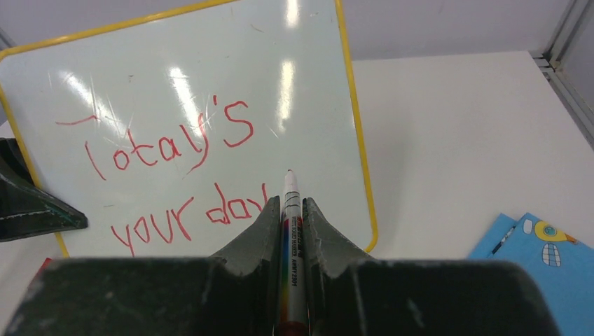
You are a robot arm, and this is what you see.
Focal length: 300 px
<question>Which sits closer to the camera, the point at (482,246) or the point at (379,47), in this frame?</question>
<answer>point at (482,246)</answer>
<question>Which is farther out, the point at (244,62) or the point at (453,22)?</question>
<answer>point at (453,22)</answer>
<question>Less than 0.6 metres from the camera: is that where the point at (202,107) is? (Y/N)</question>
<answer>Y</answer>
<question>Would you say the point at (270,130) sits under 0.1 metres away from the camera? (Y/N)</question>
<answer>N</answer>
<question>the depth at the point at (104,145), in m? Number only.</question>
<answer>0.312</answer>
